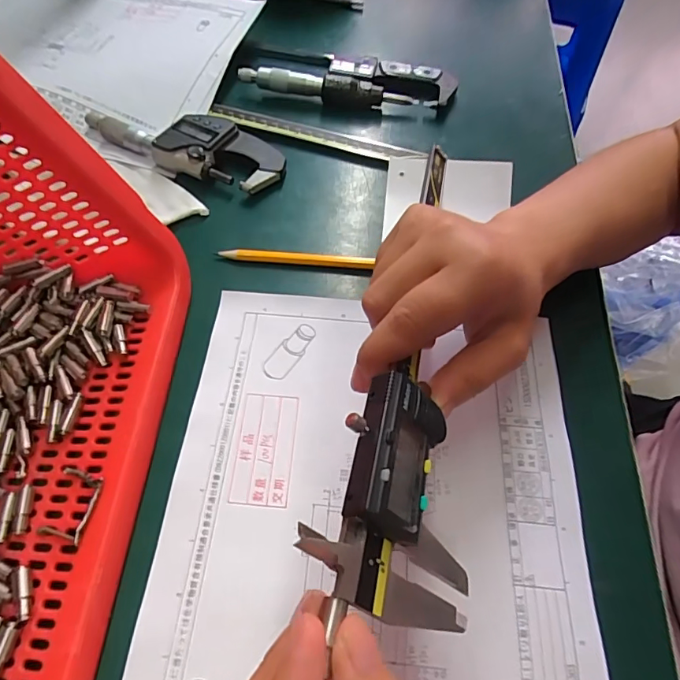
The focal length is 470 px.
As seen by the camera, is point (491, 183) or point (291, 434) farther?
point (491, 183)

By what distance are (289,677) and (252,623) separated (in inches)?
4.42

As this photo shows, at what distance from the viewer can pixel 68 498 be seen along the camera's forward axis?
23.5 cm

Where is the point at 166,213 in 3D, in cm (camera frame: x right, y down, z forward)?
(-12.4, -9.1, 32.9)

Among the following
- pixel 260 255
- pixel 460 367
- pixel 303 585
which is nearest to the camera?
pixel 460 367

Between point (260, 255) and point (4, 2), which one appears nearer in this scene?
point (260, 255)

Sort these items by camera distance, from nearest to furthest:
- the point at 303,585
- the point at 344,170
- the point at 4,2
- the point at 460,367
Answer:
the point at 460,367
the point at 303,585
the point at 344,170
the point at 4,2

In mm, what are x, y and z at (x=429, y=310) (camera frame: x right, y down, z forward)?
(36, -12, 190)

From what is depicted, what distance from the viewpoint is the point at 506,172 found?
13.36 inches

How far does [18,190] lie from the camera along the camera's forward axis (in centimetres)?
23.6

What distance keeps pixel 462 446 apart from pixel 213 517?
0.452 feet

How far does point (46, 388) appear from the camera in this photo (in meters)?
0.261

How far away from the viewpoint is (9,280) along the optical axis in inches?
10.70

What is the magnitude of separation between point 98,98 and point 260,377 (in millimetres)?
278

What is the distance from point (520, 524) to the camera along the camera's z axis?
24.2cm

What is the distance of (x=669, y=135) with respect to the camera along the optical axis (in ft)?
1.005

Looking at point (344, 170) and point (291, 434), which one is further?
point (344, 170)

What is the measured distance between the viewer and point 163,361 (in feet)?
0.894

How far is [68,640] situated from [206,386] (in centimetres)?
13.0

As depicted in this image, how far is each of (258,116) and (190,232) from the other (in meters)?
0.124

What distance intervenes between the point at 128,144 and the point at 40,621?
312 millimetres

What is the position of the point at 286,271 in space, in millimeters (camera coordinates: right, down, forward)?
(-37, -47, 316)

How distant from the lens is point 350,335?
29.1 cm
